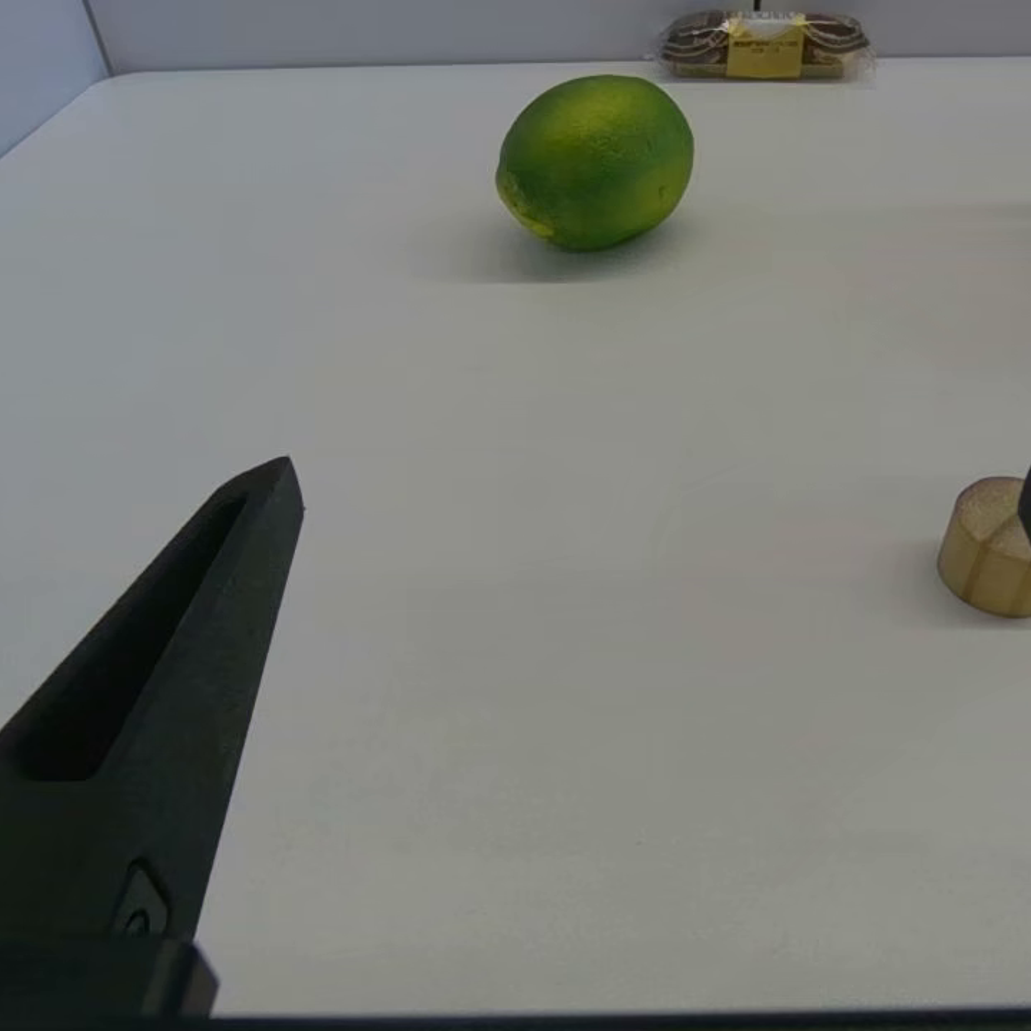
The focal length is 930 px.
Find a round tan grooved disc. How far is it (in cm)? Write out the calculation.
Location: (988, 550)
Opposite edges: (969, 484), (1004, 618)
Apparent size = √((1004 − 969)² + (618 − 484)²) = 138 px
Actual size ≈ 3.5 cm
Depth = focal length × actual size ÷ apparent size = 930 × 3.5 ÷ 138 = 23.6 cm
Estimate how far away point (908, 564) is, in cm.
24.8
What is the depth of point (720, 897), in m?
0.182
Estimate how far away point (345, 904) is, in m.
0.183
